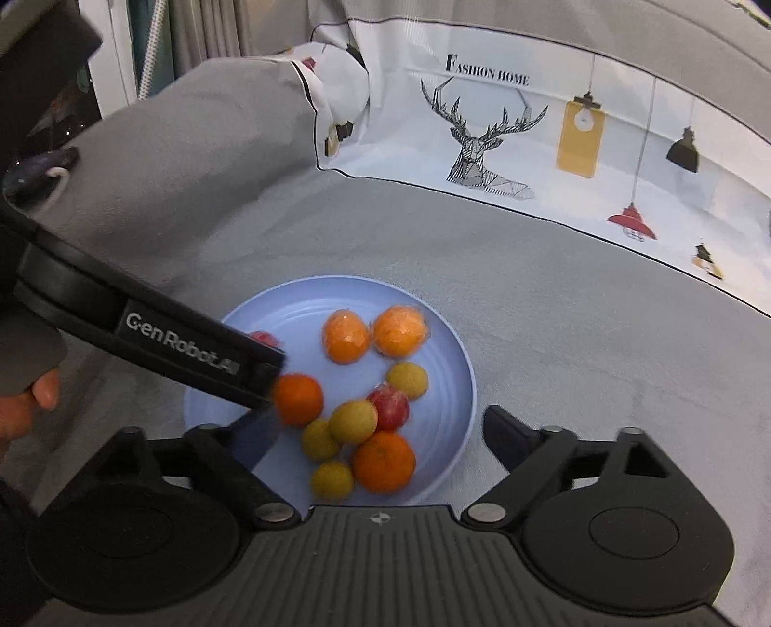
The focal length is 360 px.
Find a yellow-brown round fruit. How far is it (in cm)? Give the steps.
Position in the image: (319, 447)
Opposite edges: (308, 424), (328, 460)
Span in the image = √((328 - 308)² + (460 - 424)²) = 41 px
Real span ≈ 2.5 cm
Distance = focal length · real span / span in the image = 360 · 2.5 / 41 = 22.0 cm
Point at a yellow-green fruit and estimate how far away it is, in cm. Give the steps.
Position in the image: (408, 377)
Opposite edges: (393, 365), (425, 391)
Span in the image = √((425 - 393)² + (391 - 365)²) = 41 px
Real span ≈ 2.8 cm
Distance = focal length · real span / span in the image = 360 · 2.8 / 41 = 24.6 cm
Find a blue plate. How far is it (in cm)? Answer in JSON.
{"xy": [293, 310], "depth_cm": 29.1}
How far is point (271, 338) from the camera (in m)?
0.261
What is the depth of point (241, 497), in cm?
6.1
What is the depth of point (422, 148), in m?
0.503
